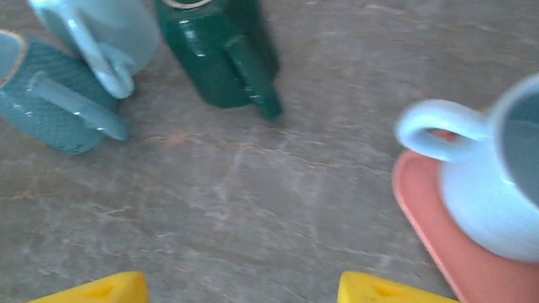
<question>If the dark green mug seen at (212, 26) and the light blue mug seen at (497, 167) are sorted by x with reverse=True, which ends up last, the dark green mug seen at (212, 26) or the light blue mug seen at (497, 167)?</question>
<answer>the dark green mug</answer>
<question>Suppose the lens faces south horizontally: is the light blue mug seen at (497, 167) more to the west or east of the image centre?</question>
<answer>west</answer>
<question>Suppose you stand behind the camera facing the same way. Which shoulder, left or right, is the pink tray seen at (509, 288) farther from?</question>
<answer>left</answer>
